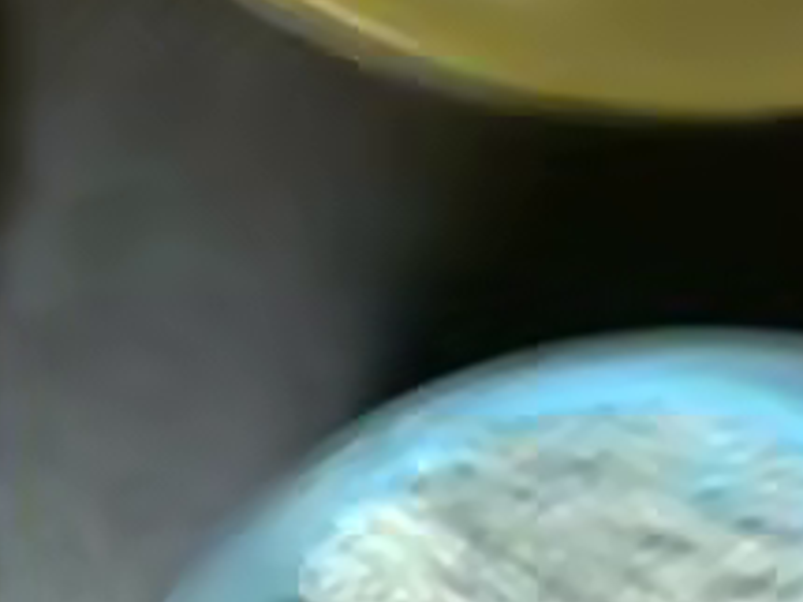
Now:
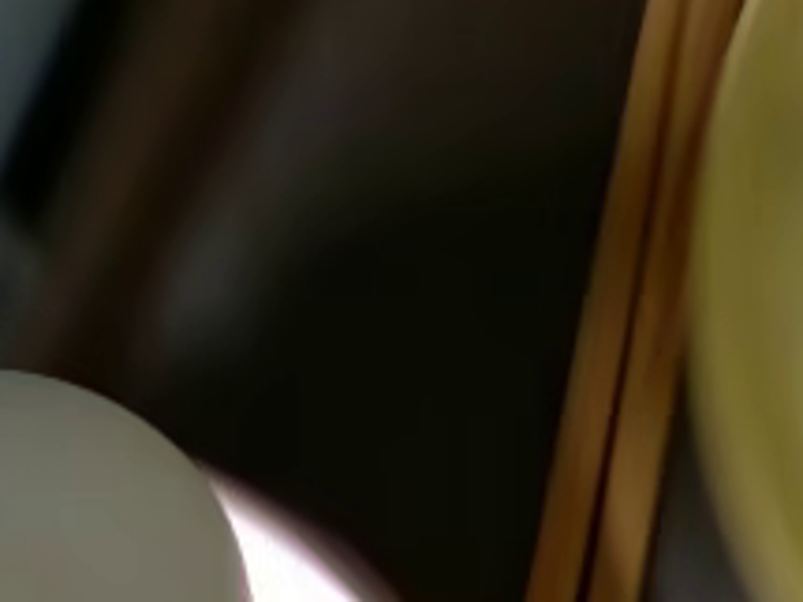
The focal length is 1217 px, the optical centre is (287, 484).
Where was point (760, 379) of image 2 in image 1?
out of view
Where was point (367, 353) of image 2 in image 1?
out of view
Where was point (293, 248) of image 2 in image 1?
out of view
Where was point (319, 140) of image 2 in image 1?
out of view
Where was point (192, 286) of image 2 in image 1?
out of view
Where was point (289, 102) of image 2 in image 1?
out of view
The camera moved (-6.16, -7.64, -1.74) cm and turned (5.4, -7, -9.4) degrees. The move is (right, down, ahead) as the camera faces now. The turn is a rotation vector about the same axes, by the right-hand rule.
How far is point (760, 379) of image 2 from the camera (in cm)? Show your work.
Same point in image 1: out of view, so can't triangulate
Depth ≈ 16.2 cm
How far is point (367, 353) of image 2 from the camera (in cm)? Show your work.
Same point in image 1: out of view, so can't triangulate
Depth ≈ 19.0 cm
